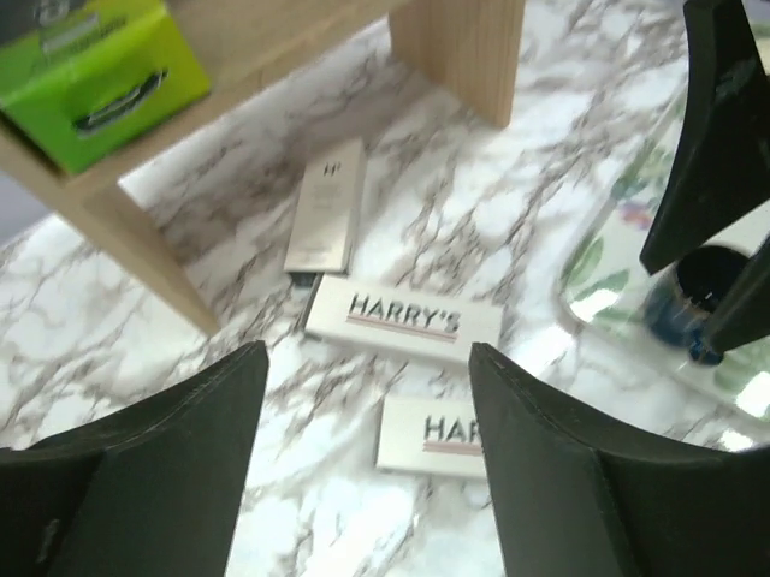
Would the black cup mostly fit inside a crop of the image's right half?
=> yes
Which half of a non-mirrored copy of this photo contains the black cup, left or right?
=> right
